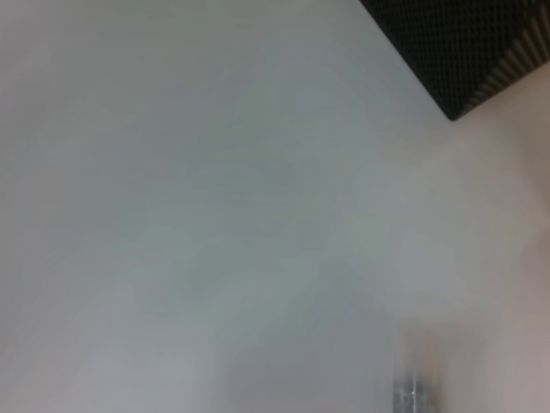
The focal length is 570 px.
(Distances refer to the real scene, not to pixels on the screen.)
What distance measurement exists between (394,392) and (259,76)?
123 mm

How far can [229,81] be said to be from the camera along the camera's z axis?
21.7cm

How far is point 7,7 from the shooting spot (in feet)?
0.750

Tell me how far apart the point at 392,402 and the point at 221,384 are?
0.190 ft

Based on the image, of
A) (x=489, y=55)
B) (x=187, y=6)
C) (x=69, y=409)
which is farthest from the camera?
(x=187, y=6)

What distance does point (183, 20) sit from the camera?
0.732 feet

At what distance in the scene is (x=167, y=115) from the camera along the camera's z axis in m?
0.216

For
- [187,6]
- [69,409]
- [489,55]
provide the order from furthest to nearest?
[187,6]
[69,409]
[489,55]

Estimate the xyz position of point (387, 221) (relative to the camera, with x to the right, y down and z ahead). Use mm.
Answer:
(40, 5, 204)

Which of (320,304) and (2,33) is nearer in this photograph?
(320,304)

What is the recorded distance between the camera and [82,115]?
21.8 cm

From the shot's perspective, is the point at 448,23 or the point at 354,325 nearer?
the point at 448,23

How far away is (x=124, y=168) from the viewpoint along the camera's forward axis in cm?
21.3

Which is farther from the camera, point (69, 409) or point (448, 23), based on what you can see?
point (69, 409)

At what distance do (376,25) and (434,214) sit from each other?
7.4cm

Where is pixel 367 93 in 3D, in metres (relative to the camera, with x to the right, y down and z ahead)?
(0.034, -0.042, 0.213)

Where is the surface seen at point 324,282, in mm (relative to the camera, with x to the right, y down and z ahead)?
(18, 27, 201)

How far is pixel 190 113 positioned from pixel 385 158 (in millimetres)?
74

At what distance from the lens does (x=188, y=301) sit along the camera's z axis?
0.203 metres

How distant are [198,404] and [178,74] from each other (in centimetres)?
12.0

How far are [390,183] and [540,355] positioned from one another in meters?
0.076

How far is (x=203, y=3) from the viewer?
22.4cm

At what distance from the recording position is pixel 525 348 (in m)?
0.194
